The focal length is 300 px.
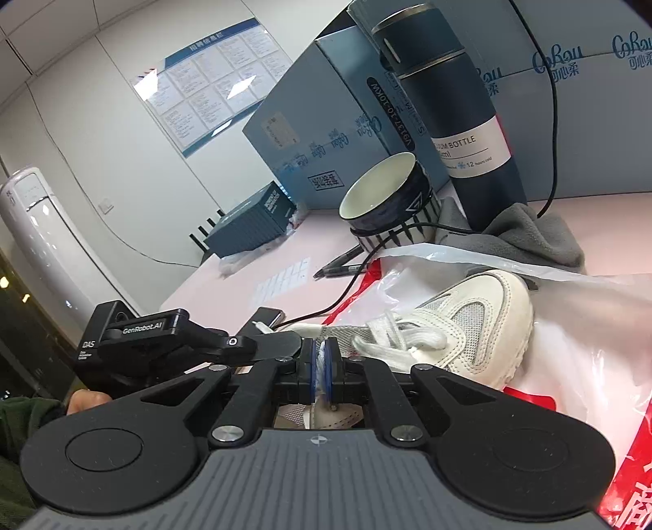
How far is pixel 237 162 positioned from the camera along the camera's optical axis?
2062mm

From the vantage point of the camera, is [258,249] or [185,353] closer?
[185,353]

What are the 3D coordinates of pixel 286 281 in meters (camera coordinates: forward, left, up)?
(0.498, 0.049, -0.014)

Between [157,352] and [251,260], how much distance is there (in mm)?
563

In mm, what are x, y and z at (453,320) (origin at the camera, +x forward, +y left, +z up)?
(157, -77, -27)

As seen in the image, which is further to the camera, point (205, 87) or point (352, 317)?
point (205, 87)

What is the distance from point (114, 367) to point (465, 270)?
27.9cm

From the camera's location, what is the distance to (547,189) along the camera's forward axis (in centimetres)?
24.6

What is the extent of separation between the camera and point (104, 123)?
1557mm

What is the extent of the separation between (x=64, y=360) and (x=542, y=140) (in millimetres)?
2583

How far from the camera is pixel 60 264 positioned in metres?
1.157

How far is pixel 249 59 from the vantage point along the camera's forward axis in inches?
77.41

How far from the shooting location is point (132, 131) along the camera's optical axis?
1.669 m

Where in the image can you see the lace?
(323, 357)

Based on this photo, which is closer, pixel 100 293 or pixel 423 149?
pixel 423 149

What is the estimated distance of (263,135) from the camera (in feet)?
2.156

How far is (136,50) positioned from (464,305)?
2.627 meters

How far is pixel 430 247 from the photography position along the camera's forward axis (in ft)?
0.826
